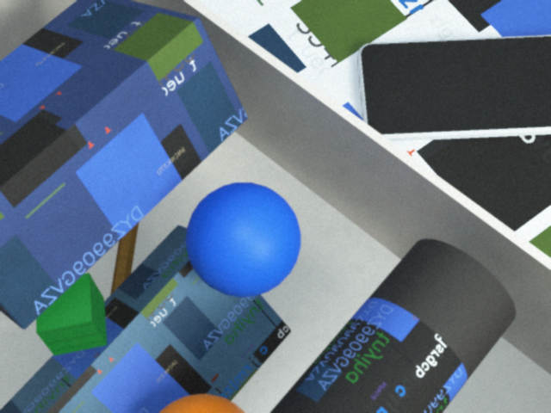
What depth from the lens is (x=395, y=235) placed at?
1.697 feet

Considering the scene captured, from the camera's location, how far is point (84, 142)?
0.402 m

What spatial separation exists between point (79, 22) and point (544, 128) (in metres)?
0.298

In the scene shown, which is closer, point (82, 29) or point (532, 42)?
point (82, 29)

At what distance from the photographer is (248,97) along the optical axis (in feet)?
1.690

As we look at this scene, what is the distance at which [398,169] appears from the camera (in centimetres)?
44.8

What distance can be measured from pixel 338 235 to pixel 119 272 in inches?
5.33

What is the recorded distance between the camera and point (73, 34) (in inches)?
18.07

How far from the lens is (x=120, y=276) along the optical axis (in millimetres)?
528

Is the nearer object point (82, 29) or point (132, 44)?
point (132, 44)

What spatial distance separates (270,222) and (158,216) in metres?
0.156

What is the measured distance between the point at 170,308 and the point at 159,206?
11.6cm

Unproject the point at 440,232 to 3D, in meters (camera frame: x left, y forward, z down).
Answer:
(-0.088, 0.470, 0.014)

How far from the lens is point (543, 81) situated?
0.582 m

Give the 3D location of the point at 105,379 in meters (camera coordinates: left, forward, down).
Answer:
(0.084, 0.440, 0.086)

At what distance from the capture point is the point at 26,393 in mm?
451

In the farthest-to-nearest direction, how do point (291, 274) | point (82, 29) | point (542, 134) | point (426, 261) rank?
point (542, 134) > point (291, 274) > point (82, 29) > point (426, 261)
